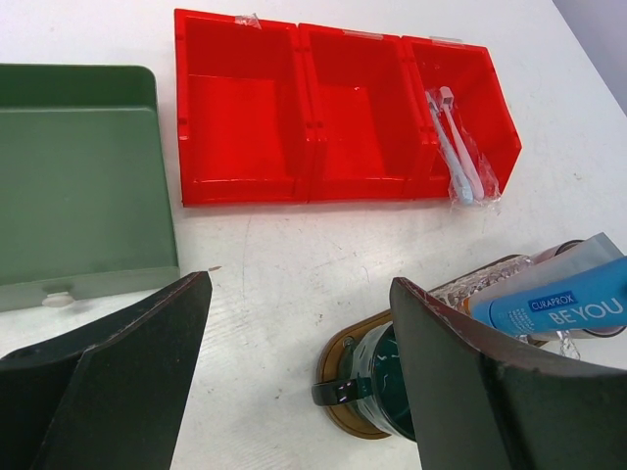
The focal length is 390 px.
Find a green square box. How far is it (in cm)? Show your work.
Location: (88, 232)
Endpoints: (89, 66), (89, 297)
Span in the image = 297 - 66 = 231 px
Actual span ≈ 20.4 cm
Distance = focal length × actual span / span in the image = 390 × 20.4 / 231 = 34.4 cm
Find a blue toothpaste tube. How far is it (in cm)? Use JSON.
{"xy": [586, 301], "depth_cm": 21.9}
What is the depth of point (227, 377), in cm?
34.2
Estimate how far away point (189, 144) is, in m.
0.322
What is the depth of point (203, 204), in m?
0.357
